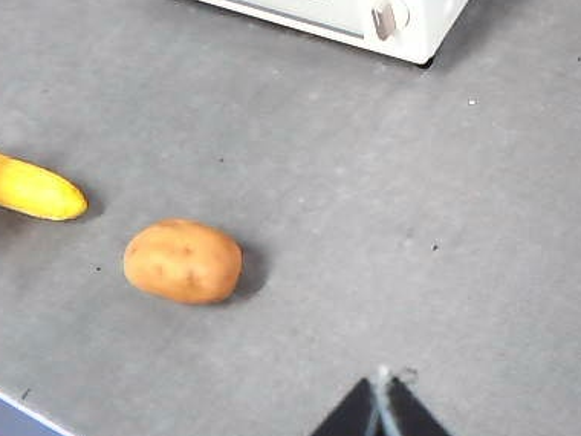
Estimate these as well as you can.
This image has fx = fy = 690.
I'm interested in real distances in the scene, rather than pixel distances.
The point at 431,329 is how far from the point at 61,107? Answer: approx. 16.9 in
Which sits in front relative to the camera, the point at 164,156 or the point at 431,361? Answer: the point at 431,361
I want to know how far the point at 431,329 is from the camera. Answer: approx. 19.7 in
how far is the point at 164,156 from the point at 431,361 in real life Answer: approx. 12.4 in
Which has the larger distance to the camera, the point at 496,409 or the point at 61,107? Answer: the point at 61,107
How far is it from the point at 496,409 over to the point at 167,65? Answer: approx. 18.3 in
